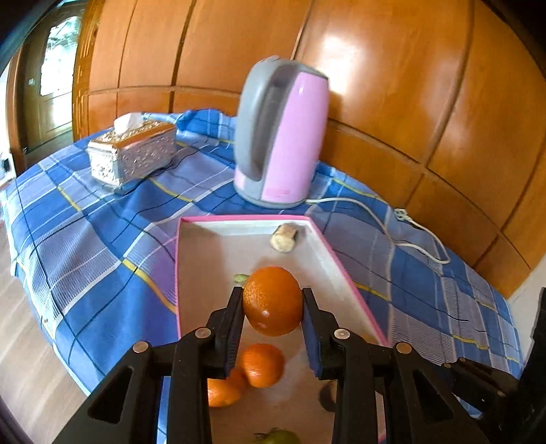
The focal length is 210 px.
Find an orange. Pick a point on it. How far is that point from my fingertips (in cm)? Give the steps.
Where the fingertips would meet: at (270, 292), depth: about 13.1 cm
Orange: at (272, 295), depth: about 10.1 cm
Forward = object depth - fingertip depth = 10.1 - 13.1 = -3.0 cm
Right of the fingertips: about 0.1 cm
Down from the fingertips: about -0.7 cm
Total distance = sqrt(forward^2 + right^2 + down^2) = sqrt((-3.0)^2 + 0.1^2 + (-0.7)^2) = 3.1 cm
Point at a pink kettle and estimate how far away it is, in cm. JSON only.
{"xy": [283, 105], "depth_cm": 24.4}
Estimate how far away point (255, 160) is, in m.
0.272
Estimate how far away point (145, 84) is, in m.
0.502
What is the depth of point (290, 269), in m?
0.262
